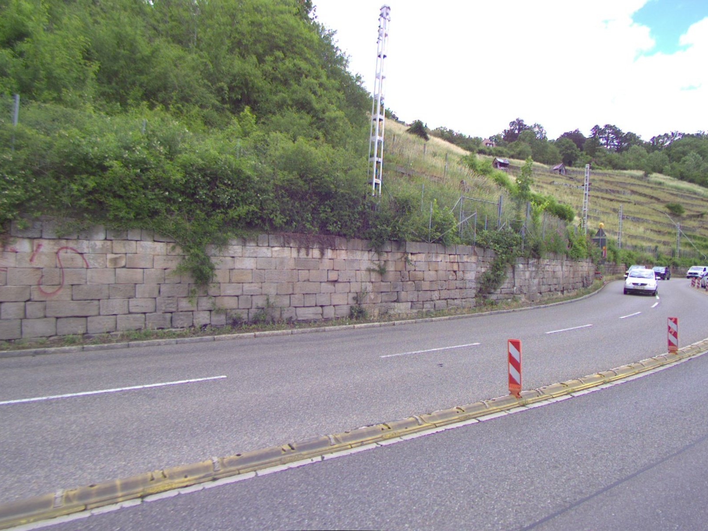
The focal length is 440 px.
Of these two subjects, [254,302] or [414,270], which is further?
[414,270]

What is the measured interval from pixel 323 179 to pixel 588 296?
17090 mm

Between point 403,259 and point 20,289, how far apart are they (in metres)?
9.61

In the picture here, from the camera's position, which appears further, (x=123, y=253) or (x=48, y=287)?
(x=123, y=253)

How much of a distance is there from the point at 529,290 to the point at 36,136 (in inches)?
705

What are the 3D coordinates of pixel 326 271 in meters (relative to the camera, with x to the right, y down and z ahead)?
(-0.74, 0.15, 11.68)

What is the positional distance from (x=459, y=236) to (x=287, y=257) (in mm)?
7847

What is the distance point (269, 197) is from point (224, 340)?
384cm

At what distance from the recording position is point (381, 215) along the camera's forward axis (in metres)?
12.8

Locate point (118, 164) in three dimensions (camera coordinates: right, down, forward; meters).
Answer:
(-4.75, -1.96, 8.65)

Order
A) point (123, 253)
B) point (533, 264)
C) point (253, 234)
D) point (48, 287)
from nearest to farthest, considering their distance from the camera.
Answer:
1. point (48, 287)
2. point (123, 253)
3. point (253, 234)
4. point (533, 264)

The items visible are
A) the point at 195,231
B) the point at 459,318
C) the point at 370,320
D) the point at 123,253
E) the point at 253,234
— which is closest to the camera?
the point at 123,253

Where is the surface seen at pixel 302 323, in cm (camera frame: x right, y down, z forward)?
(-128, 139, 1070)

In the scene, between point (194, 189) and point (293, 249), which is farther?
point (293, 249)

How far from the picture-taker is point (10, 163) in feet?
25.9

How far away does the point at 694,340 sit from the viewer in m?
9.51

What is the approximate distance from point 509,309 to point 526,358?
28.8ft

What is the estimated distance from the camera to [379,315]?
1244cm

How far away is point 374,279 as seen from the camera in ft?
41.8

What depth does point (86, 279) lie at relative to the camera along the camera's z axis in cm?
845

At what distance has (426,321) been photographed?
41.1 feet

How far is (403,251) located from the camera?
13.5 metres

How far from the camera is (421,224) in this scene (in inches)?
554
